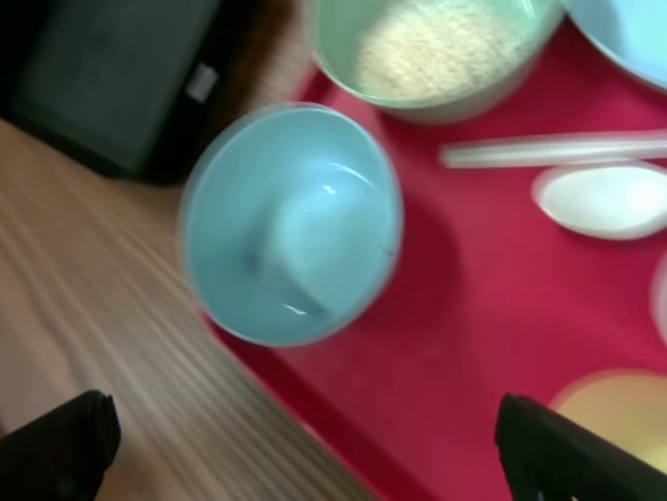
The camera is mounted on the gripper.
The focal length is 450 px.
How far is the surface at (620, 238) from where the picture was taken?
7.9 inches
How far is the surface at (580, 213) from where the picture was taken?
8.1 inches
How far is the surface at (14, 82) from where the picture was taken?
16.4 inches
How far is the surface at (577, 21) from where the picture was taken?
8.2 inches
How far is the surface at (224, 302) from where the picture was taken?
9.4 inches
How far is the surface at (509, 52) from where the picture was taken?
9.1 inches
